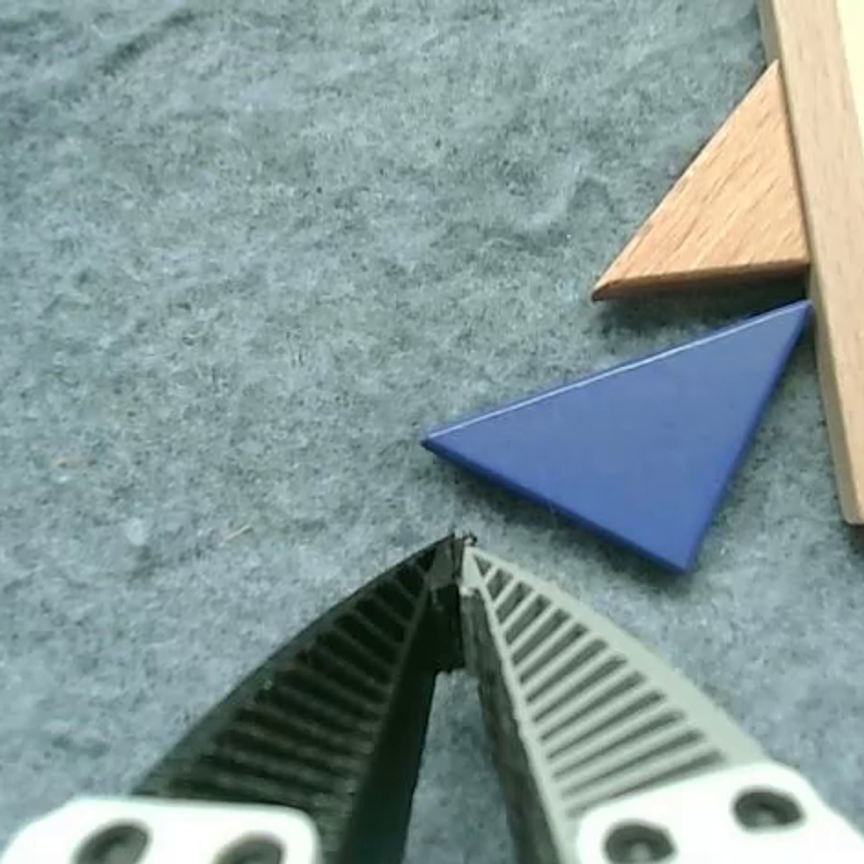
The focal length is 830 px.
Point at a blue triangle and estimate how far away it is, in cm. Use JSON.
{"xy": [635, 448], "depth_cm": 13.0}
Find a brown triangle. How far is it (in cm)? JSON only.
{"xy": [729, 224], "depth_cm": 13.2}
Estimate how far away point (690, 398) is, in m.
0.130
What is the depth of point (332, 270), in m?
0.147
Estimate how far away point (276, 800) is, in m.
0.081
